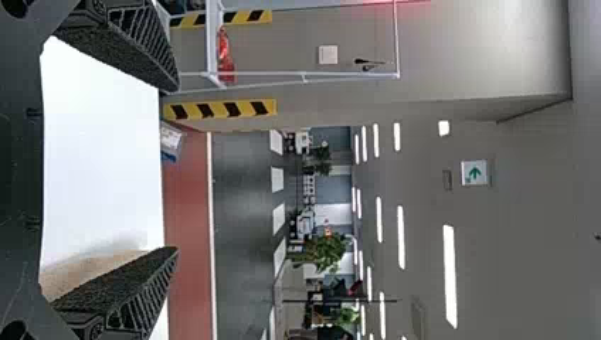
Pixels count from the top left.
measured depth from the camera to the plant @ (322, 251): 28.0ft
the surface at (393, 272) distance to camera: 23.2ft
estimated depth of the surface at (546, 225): 7.2ft
